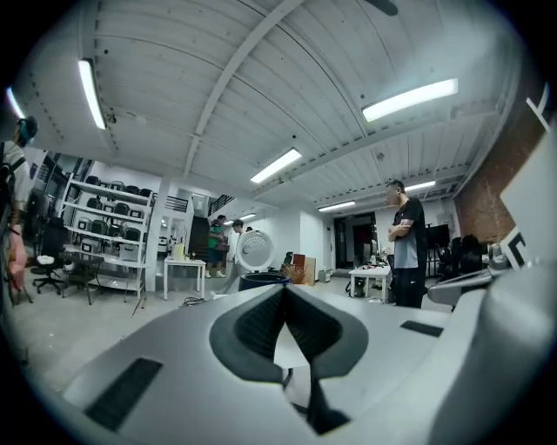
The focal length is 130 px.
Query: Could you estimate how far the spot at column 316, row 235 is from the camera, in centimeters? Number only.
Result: 462.8
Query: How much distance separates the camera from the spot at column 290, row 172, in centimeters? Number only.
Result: 290.0
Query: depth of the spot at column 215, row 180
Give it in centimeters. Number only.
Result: 325.9
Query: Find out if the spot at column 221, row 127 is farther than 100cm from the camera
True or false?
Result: true
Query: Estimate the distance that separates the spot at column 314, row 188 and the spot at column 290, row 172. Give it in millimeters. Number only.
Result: 1061
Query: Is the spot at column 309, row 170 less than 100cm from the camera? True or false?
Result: false
